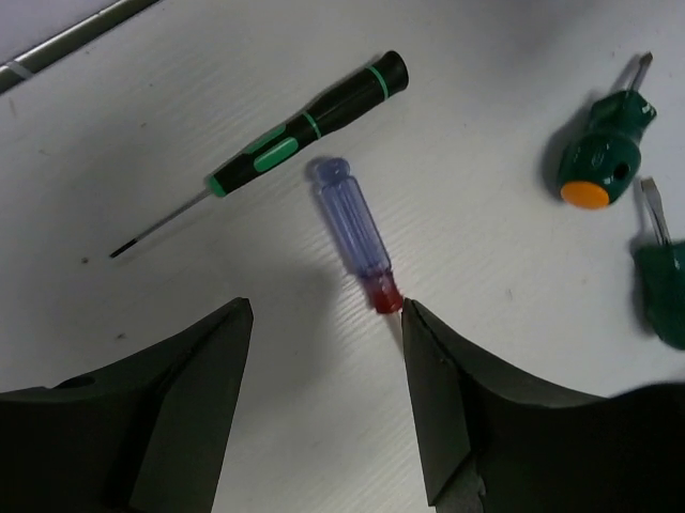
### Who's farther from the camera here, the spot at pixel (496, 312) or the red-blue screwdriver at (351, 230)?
The spot at pixel (496, 312).

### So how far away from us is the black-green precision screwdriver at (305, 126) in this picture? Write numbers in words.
Eighteen centimetres.

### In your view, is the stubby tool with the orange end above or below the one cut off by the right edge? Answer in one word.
Above

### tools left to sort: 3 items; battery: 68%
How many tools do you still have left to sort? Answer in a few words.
3 items

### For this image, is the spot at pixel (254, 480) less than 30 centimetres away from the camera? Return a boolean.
True

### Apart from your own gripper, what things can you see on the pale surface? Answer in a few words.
four screwdrivers and a metal bar

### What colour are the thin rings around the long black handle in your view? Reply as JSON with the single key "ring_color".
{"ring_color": "green"}

